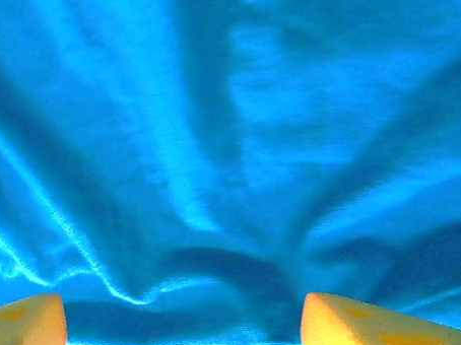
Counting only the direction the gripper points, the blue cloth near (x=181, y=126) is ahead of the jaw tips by 9.0 cm.
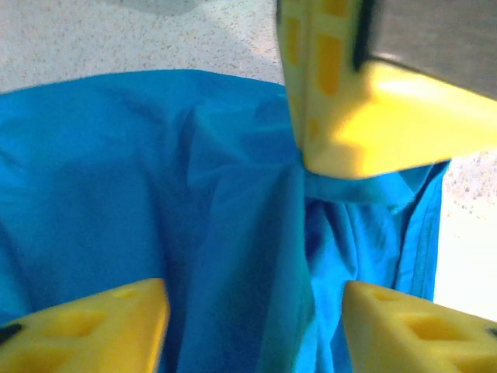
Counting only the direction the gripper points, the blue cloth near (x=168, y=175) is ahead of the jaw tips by 15.7 cm.
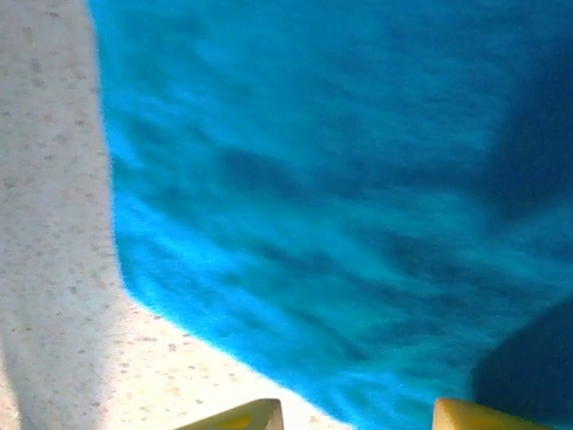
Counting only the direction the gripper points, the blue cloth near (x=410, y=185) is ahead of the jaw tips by 3.3 cm.
